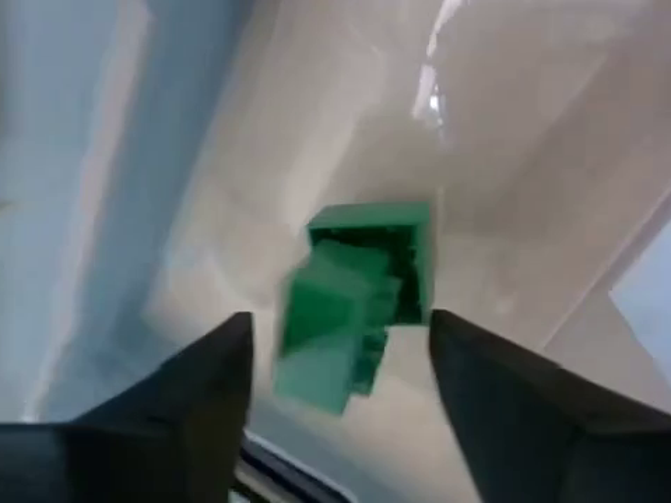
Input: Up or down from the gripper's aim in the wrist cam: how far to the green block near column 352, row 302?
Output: Up 1.2 centimeters.
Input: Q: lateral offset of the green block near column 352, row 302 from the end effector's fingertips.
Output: Right 0.2 centimeters.
